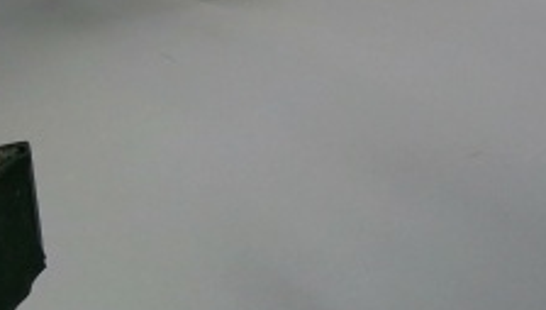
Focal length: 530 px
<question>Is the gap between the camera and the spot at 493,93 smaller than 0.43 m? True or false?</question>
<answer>true</answer>
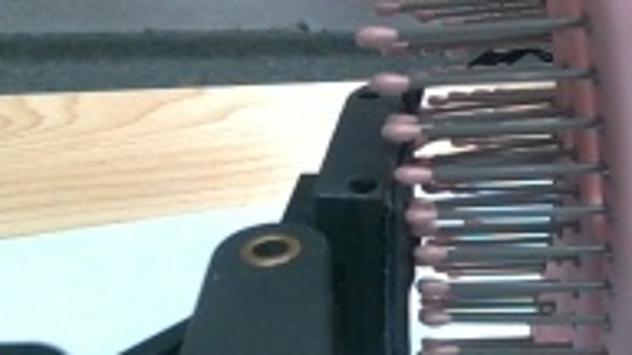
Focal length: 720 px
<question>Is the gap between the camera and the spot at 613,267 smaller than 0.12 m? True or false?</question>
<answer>true</answer>
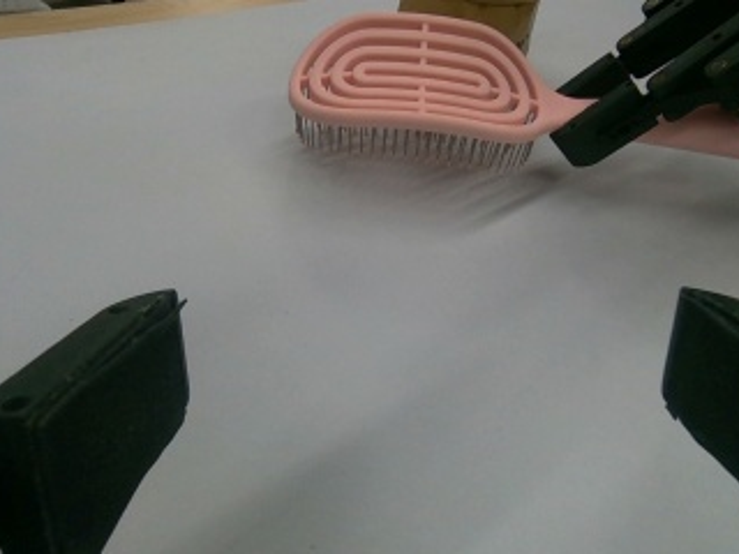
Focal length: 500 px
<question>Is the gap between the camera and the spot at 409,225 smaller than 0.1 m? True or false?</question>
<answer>false</answer>
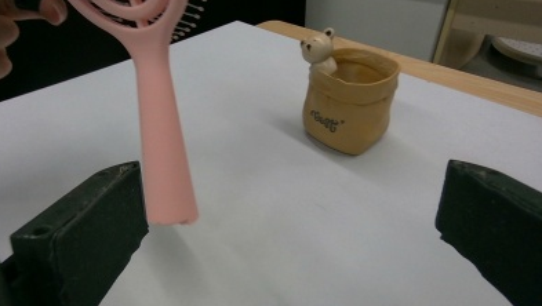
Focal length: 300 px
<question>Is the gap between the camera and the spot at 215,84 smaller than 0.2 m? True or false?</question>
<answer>false</answer>
